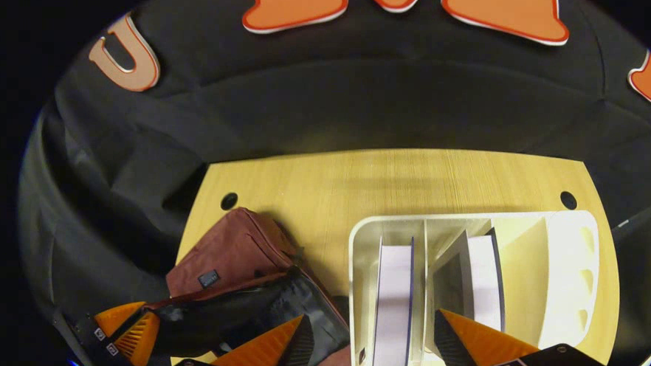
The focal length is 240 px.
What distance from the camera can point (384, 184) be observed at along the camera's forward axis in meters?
0.503

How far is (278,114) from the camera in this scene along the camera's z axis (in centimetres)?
39.4

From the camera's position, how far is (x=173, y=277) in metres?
0.367

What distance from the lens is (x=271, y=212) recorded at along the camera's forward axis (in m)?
0.528

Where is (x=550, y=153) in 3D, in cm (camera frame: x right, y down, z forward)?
(53.1, -11.5, 37.3)

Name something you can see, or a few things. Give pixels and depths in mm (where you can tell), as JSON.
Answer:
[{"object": "book", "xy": [394, 302], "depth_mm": 157}, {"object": "bookshelf", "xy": [575, 257]}]

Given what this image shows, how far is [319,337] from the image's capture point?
31.0cm

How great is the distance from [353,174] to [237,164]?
1.122 feet

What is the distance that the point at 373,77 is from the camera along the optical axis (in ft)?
0.953

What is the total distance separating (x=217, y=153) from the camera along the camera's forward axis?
0.559 meters

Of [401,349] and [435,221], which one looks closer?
[401,349]

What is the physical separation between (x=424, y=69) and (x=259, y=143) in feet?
1.219

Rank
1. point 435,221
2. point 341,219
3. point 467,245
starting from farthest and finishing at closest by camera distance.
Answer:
point 341,219 → point 435,221 → point 467,245

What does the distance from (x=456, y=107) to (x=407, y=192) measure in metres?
0.234

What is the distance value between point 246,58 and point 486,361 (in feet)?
1.297

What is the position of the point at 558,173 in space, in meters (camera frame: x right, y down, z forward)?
(0.600, -0.068, 0.394)

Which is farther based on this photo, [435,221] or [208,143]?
[208,143]

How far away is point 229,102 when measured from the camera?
1.189 feet
